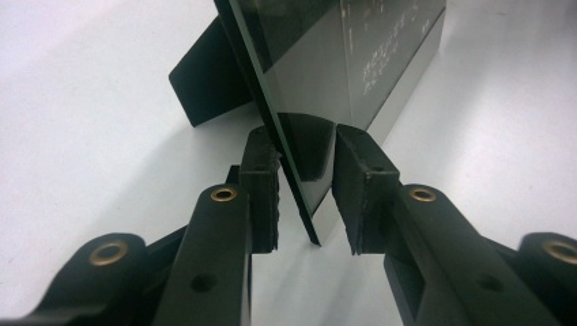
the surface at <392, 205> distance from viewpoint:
3.1 in
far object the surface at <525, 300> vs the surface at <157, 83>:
the surface at <157, 83>
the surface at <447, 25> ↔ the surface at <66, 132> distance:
10.4 in
